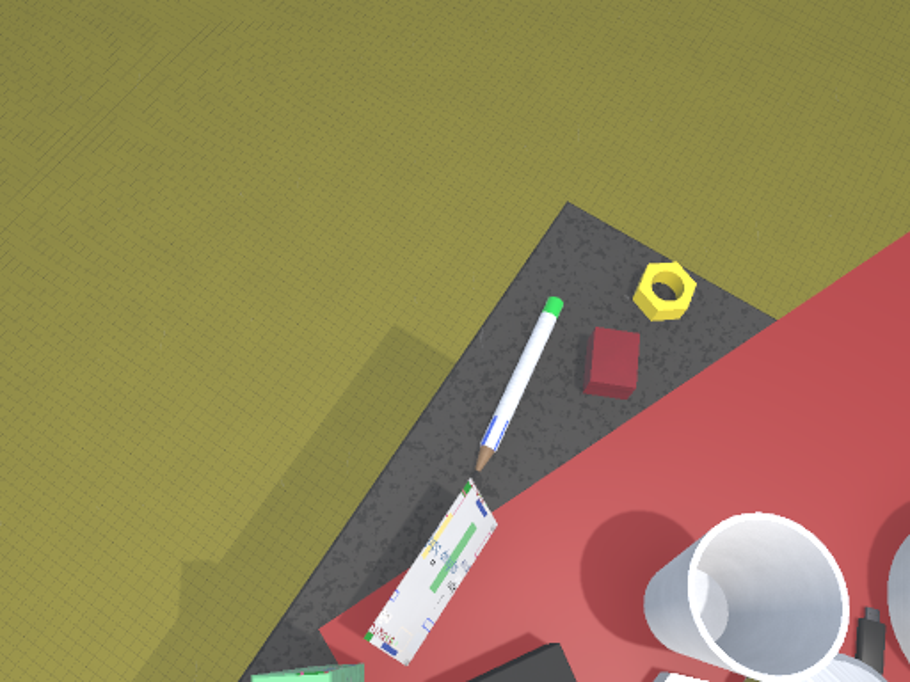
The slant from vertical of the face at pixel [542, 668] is 90°.
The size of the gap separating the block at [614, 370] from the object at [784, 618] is 96 millimetres.
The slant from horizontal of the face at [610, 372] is 0°.
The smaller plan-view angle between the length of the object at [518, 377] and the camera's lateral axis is 65°.
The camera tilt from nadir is 21°.
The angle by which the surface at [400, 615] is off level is 70°.
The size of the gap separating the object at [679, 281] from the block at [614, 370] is 23 millimetres.
